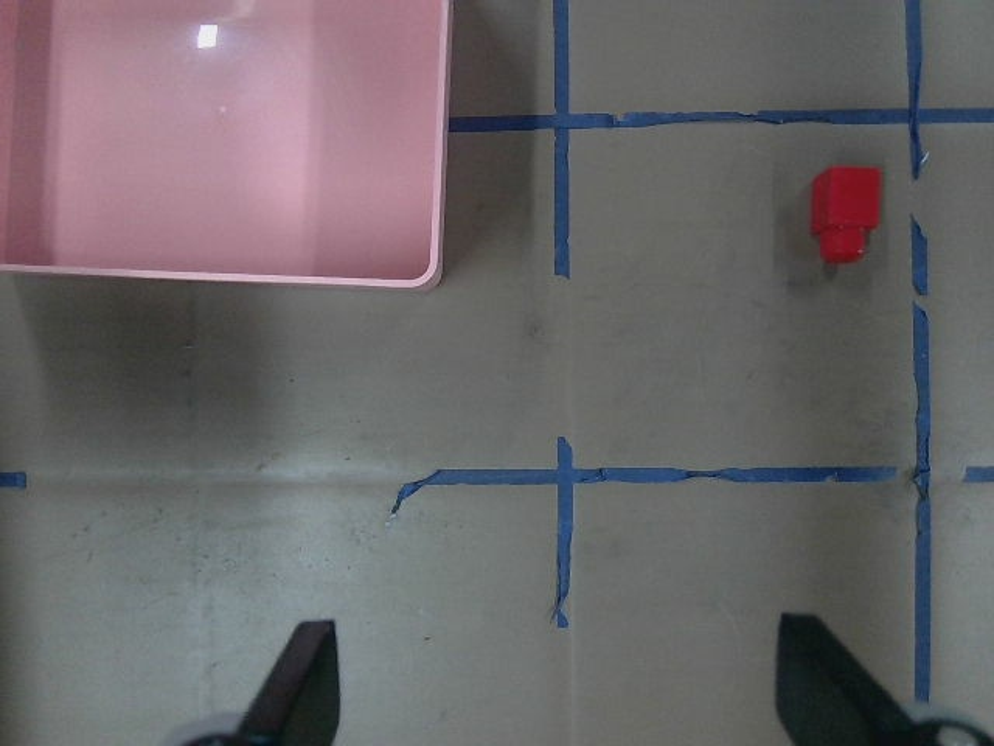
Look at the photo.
tool-frame planar fingertip move to the red block: Right: 204 mm; up: 139 mm
camera-to-red block distance: 451 mm
